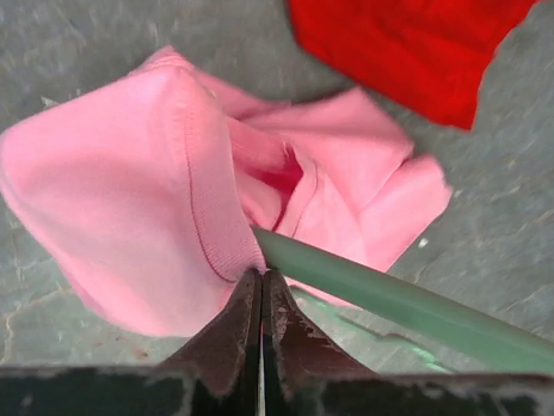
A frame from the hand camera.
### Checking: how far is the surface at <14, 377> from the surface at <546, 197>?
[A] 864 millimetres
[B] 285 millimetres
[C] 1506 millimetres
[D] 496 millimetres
D

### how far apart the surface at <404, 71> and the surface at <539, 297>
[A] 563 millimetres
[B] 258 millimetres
B

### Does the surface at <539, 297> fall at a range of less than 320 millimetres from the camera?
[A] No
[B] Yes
A

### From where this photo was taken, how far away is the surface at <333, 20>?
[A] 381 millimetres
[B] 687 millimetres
A

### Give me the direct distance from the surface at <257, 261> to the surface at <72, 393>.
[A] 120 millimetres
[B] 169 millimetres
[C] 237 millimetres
A

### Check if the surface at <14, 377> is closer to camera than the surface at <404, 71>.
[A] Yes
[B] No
A

